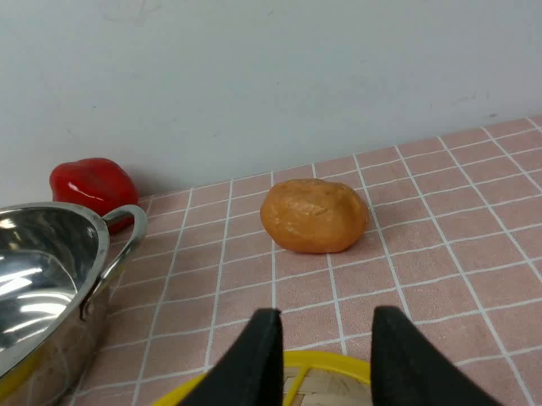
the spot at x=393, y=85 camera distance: 0.561 meters
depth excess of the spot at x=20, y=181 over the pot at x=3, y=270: 0.139 meters
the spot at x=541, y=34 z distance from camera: 0.524 meters
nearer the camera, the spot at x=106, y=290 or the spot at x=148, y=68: the spot at x=106, y=290
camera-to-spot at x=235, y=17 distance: 0.533 meters
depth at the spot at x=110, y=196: 0.545 meters
